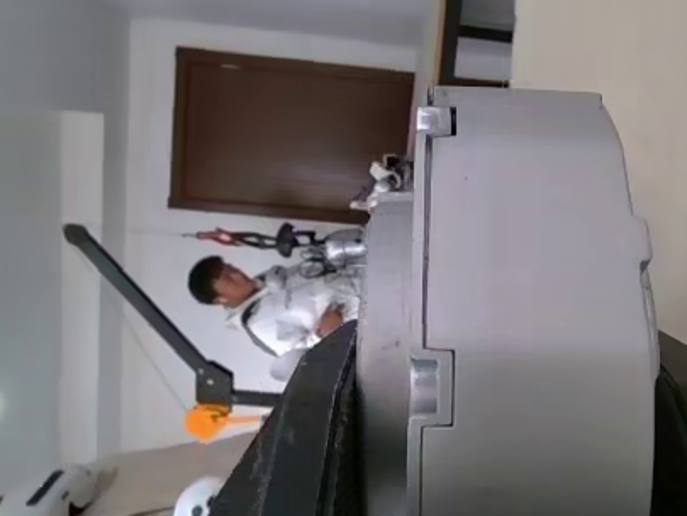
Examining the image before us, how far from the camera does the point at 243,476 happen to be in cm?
7.1

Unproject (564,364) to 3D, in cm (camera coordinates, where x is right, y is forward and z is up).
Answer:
(2.2, 6.7, -1.1)

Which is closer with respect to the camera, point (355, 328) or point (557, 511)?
point (557, 511)

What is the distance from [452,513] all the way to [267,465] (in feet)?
0.064

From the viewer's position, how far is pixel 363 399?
79mm

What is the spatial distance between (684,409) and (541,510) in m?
0.019

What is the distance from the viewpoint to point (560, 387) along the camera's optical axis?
6.6 centimetres

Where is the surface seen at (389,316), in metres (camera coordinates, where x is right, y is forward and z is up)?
(0.006, 0.082, -0.007)

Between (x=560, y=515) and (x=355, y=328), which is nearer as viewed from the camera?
(x=560, y=515)

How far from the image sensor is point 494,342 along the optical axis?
68 mm

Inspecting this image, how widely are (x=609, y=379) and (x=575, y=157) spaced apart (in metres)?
0.028

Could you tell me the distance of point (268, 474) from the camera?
6.7 cm

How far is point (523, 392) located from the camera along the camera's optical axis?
67mm

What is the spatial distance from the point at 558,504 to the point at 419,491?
0.014 m

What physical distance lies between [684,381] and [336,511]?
41mm

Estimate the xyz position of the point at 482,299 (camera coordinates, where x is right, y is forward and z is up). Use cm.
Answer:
(1.5, 7.0, -0.4)

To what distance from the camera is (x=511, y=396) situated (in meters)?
0.067

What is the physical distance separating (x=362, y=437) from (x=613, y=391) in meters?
0.029

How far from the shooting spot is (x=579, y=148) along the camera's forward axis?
0.264 ft

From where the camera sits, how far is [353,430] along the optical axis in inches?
3.03
